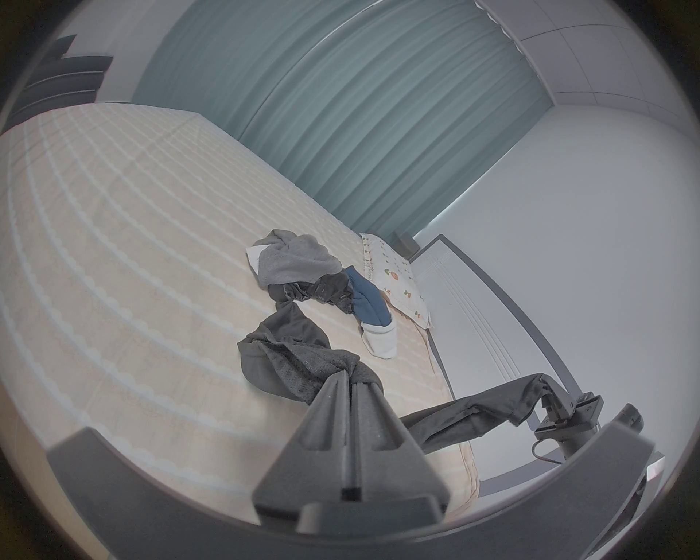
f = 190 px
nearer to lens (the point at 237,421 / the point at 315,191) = point at 237,421
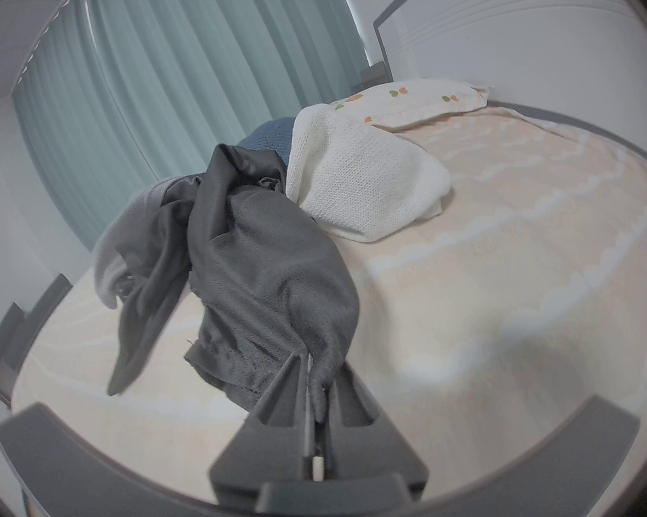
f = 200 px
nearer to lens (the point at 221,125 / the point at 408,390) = point at 408,390
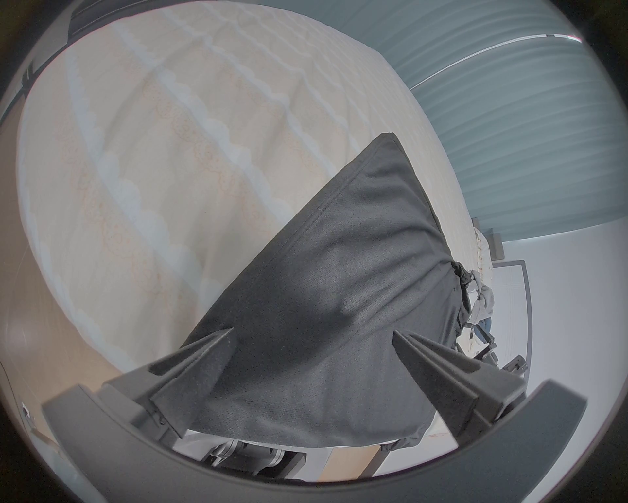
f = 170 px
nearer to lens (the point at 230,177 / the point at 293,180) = point at 230,177
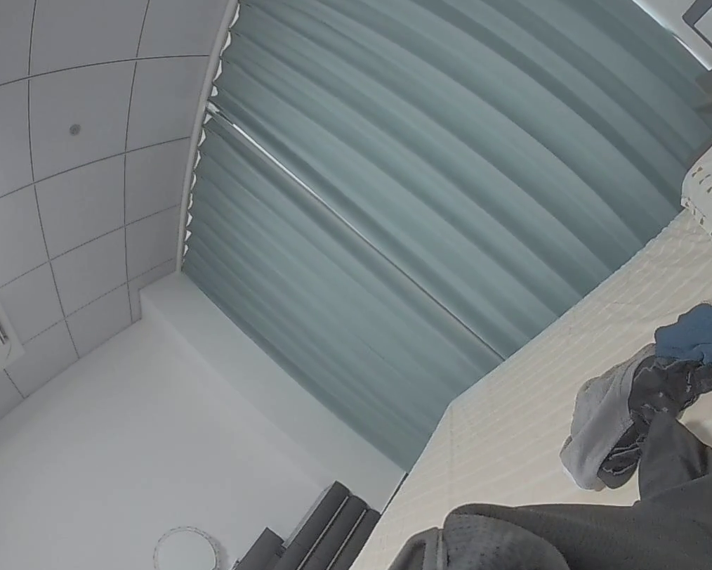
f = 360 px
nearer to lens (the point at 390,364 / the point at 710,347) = point at 710,347
